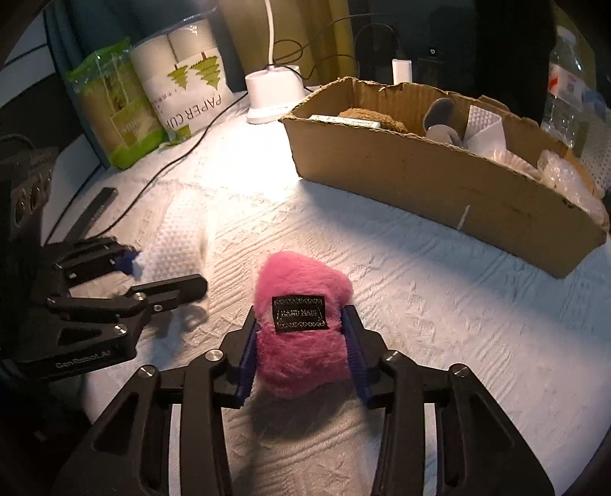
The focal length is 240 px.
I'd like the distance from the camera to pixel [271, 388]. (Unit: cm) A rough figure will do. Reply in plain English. From the lens, pixel [271, 388] is about 9 cm away.
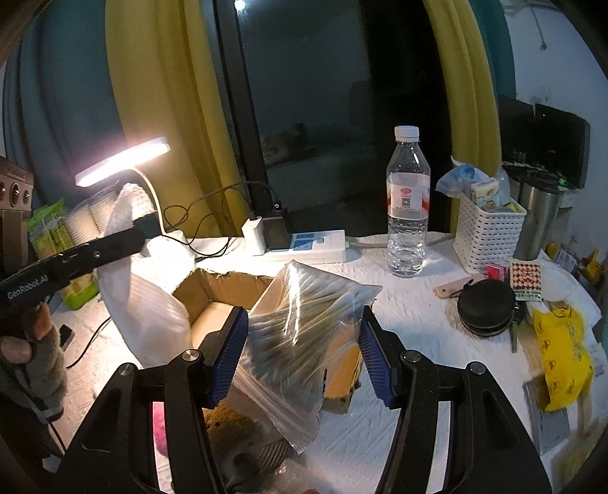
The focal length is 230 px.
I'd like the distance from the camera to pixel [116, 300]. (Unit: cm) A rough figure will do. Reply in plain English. From the lens, pixel [116, 300] is about 13 cm away.
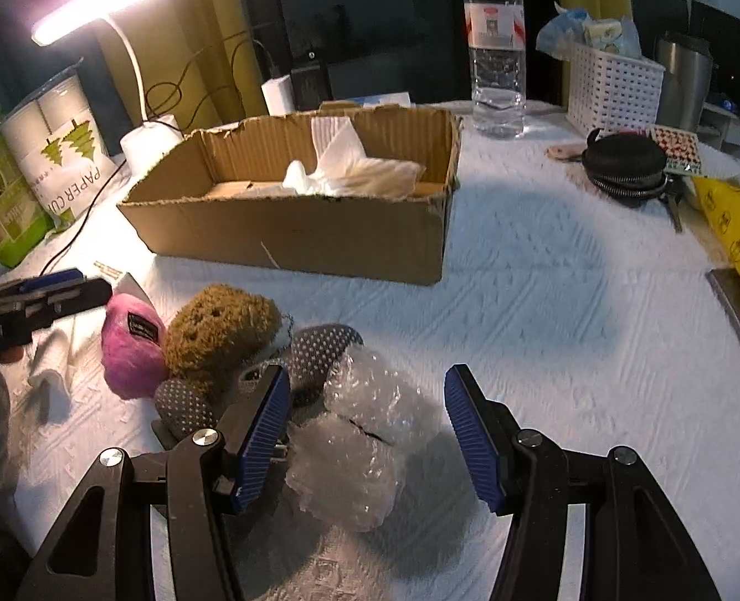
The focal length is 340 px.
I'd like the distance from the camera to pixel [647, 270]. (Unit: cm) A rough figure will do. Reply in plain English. From the lens, pixel [647, 270] is about 18 cm away.
